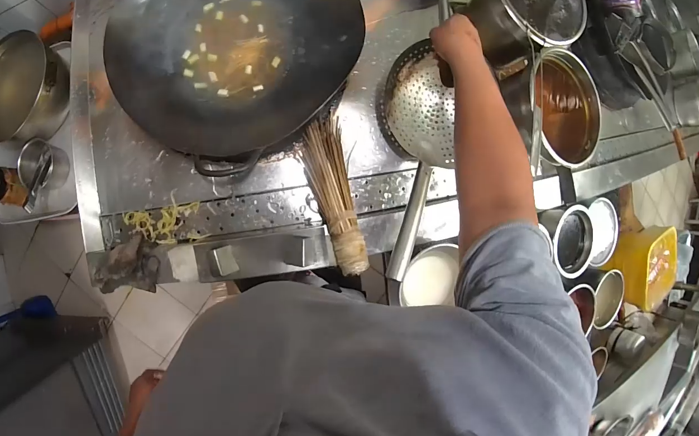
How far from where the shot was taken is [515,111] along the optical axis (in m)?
0.59

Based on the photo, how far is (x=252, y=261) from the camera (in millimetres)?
624

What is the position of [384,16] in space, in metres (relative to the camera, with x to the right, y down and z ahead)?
(0.096, -0.440, 0.669)

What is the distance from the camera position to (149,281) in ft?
1.95

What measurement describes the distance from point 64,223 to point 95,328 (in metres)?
0.51

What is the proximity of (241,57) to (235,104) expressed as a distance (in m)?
0.09

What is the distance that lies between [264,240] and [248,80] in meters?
0.29

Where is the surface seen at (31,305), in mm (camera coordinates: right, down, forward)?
(-1496, 508, 1098)

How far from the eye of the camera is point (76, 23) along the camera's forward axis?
20.14 inches

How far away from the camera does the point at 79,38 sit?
52.3 cm

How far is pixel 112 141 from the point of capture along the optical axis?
59.0 centimetres

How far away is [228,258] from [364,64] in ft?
1.57

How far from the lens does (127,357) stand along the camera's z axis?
1276mm

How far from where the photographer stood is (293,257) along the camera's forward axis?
64.0 cm

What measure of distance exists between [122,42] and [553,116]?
0.76 m

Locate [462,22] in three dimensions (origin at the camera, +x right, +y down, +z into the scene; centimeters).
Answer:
(18.2, -27.6, 42.8)

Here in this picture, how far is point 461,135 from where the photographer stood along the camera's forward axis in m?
0.40

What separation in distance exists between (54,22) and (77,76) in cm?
57.8
